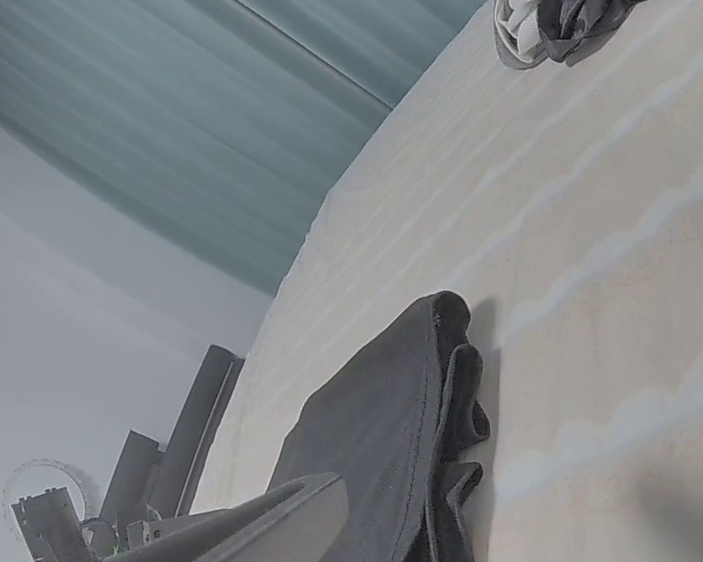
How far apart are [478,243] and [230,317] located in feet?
8.817

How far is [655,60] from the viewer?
0.615ft

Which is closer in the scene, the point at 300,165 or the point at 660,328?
the point at 660,328

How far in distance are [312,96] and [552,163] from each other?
5.809 ft

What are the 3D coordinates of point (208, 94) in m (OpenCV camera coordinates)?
(-0.693, -0.819, 1.985)

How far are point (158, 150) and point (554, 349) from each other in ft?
8.322

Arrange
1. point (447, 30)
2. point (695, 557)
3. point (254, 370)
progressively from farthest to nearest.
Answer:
point (447, 30)
point (254, 370)
point (695, 557)

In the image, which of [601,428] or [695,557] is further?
[601,428]

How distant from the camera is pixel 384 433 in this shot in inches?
9.10

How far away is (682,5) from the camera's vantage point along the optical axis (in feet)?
0.605

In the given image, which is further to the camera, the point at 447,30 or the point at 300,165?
the point at 300,165

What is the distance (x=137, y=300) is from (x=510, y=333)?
9.134ft

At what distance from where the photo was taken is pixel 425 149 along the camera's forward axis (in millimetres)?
605

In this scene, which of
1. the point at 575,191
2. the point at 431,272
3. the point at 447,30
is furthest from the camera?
the point at 447,30

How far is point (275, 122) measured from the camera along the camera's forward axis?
1995 mm

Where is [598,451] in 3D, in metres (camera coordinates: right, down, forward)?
(0.077, 0.059, 0.123)

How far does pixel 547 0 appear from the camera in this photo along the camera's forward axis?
28.2 centimetres

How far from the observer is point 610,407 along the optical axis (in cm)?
12.6

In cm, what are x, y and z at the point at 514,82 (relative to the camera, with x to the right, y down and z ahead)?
(15.4, -20.6, 39.9)

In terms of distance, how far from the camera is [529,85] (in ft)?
1.166

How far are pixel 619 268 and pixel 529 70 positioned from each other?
31.2 cm

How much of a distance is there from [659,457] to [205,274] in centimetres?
296.9

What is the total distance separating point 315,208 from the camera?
232.8 cm
